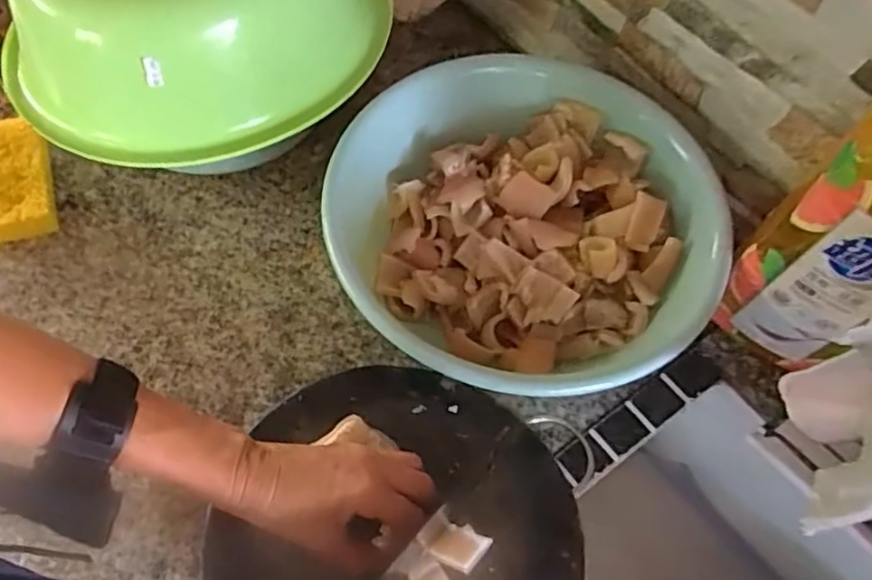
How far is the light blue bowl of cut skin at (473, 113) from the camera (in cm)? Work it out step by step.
Endpoints: (319, 220), (732, 220)
Actual size ≈ 33.4 cm
Size in the image = 732 − 319 = 413 px
Focal length ≈ 660 px
Depth = focal length × actual size ÷ size in the image = 660 × 33.4 ÷ 413 = 53.4 cm
